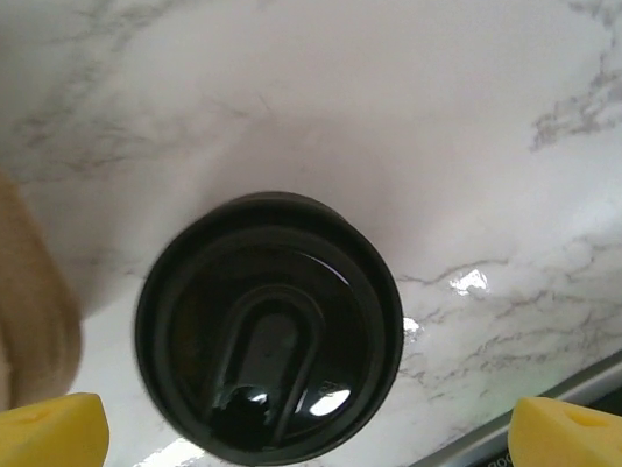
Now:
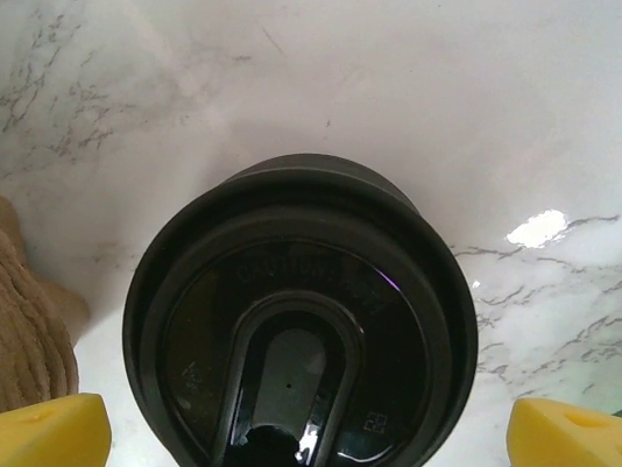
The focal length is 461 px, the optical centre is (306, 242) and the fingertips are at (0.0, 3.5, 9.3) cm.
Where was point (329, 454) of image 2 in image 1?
[292, 410]
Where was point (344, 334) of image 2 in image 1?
[311, 319]
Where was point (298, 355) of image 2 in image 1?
[276, 333]
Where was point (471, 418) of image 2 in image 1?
[395, 413]
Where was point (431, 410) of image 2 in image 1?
[369, 380]
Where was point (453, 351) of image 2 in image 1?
[386, 340]
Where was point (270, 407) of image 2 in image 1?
[252, 371]
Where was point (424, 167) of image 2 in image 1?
[372, 210]
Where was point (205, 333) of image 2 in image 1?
[208, 314]
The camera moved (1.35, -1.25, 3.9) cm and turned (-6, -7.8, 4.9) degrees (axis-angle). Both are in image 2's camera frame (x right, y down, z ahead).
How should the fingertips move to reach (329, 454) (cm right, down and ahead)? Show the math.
Same point in image 1: (292, 410)
Lens distortion: small
Without the rotation = (292, 410) rotated by (6, 7.8, -4.9) degrees = (366, 356)
Shift in y = 356 − 454 = -98 px
Pixels from centre = 356 − 242 = 114 px
Depth = (focal length × move down − pixels from centre × move ahead) / shift = (461 × (-1.25) − 114 × 3.9) / (-98) = (-576.25 − 444.6) / (-98) = -1020.85 / (-98) = 10.4 cm
Right of the camera = (x − centre x) × depth / focal length = (329 − 306) × 10.4 / 461 = 0.5 cm
Down from the camera = (y − centre y) × depth / focal length = (454 − 242) × 10.4 / 461 = 4.8 cm
From the fingertips = (right, down, depth) − fingertips = (0.5, 4.8, 10.4) − (0.0, 3.5, 9.3) = (0.5, 1.3, 1.1) cm
Would closing now pinch that exact spot? maybe
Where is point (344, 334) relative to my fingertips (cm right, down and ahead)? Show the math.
Same point in image 1: (311, 319)
Lens distortion: small
Without the rotation = (311, 319) rotated by (6, 7.8, -4.9) degrees = (378, 267)
Shift in y = 267 − 334 = -67 px
Pixels from centre = 267 − 242 = 25 px
Depth = (focal length × move down − pixels from centre × move ahead) / shift = (461 × (-1.25) − 25 × 3.9) / (-67) = (-576.25 − 97.5) / (-67) = -673.75 / (-67) = 10.1 cm
Right of the camera = (x − centre x) × depth / focal length = (344 − 306) × 10.1 / 461 = 0.8 cm
Down from the camera = (y − centre y) × depth / focal length = (334 − 242) × 10.1 / 461 = 2.0 cm
From the fingertips = (right, down, depth) − fingertips = (0.8, 2.0, 10.1) − (0.0, 3.5, 9.3) = (0.8, -1.5, 0.8) cm
Would closing now pinch that exact spot? maybe
